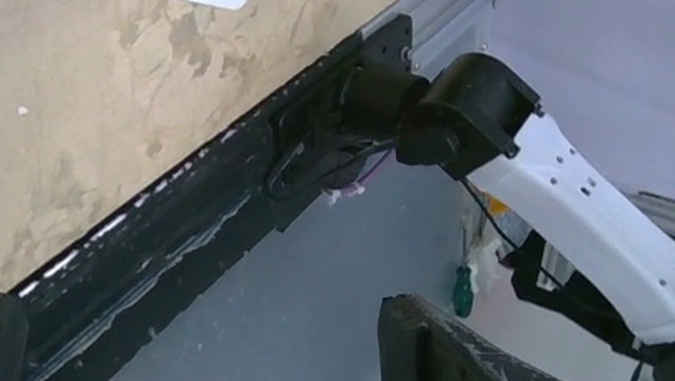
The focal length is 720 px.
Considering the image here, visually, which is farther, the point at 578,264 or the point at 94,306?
the point at 578,264

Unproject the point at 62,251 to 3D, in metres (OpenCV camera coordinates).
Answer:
(-0.168, 0.037, 0.421)

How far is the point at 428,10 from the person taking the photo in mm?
717

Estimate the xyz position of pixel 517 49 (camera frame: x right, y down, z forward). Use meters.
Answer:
(0.203, -0.163, 0.859)

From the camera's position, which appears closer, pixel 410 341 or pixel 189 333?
pixel 410 341

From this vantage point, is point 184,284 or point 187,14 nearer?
point 187,14

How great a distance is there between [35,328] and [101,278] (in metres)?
0.053

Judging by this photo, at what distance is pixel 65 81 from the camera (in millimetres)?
378

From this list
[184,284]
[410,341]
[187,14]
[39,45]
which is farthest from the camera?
[184,284]

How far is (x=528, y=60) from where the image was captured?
860mm

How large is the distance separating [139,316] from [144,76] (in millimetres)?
172

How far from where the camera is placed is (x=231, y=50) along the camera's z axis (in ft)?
1.612

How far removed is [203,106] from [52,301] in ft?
0.535

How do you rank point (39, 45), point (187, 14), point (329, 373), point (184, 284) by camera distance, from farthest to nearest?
point (329, 373), point (184, 284), point (187, 14), point (39, 45)

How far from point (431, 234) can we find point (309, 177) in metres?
0.354

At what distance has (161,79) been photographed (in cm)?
44.2

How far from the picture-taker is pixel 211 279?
548 mm

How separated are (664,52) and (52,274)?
24.93 inches

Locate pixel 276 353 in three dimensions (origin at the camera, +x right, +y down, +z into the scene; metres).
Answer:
(-0.061, 0.156, 0.686)

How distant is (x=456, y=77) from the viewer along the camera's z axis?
542 mm

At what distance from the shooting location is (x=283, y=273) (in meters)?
0.646

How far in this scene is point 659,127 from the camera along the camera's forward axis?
80.8 cm

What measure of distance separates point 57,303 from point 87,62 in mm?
150
